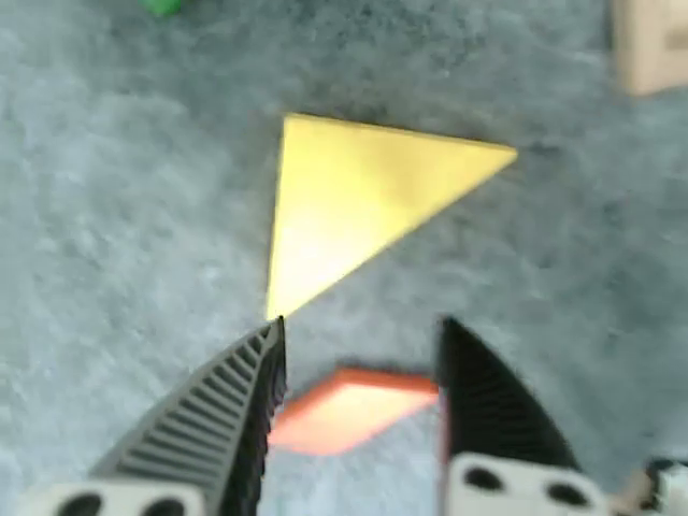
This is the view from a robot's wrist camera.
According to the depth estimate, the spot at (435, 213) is 16.0 cm from the camera.
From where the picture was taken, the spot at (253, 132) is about 14.6 cm away.
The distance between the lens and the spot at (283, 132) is 14.6 cm.
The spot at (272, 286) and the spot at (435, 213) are 6.1 cm apart.
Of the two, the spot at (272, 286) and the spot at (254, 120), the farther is the spot at (272, 286).
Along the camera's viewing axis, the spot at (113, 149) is 14.6 cm out.
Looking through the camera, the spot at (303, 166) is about 14.8 cm away.
